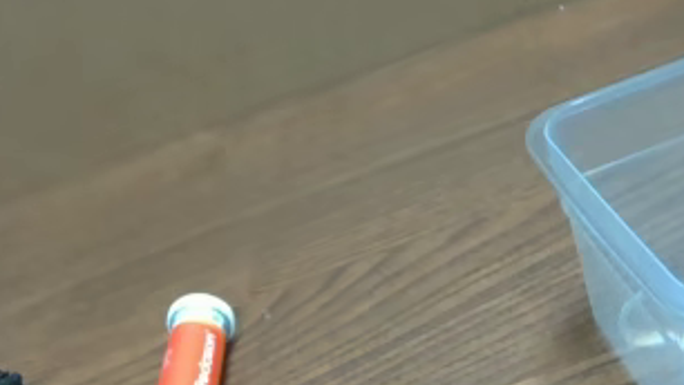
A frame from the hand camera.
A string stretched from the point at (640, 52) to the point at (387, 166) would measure 20 centimeters.
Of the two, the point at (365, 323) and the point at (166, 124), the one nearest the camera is the point at (365, 323).
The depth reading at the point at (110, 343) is 42 centimeters.
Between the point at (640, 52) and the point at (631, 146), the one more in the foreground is the point at (631, 146).
